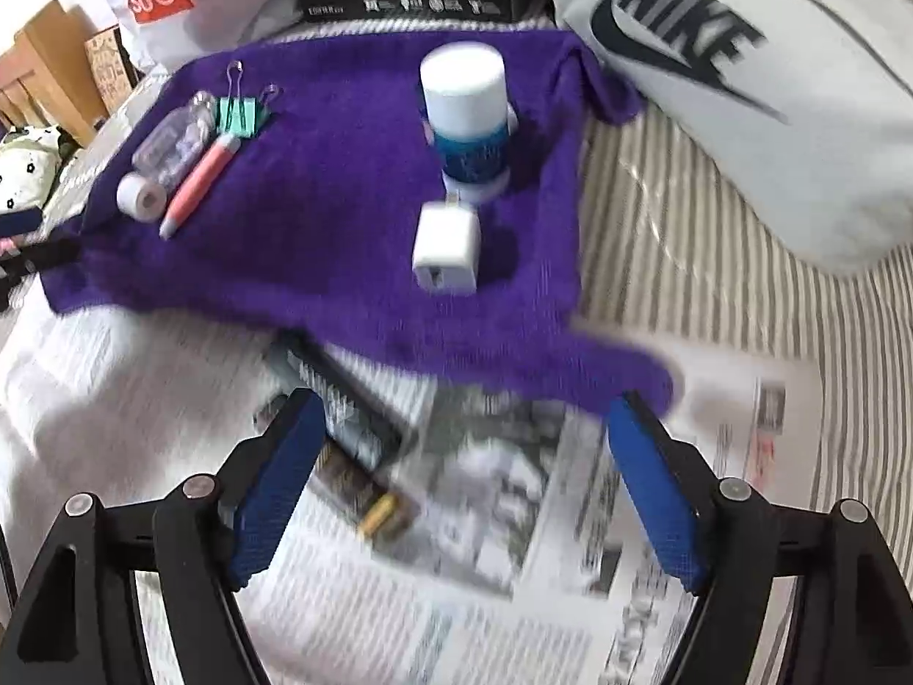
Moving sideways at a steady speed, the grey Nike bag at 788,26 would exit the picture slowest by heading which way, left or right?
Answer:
left
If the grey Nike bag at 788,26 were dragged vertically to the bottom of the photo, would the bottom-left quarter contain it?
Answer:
no
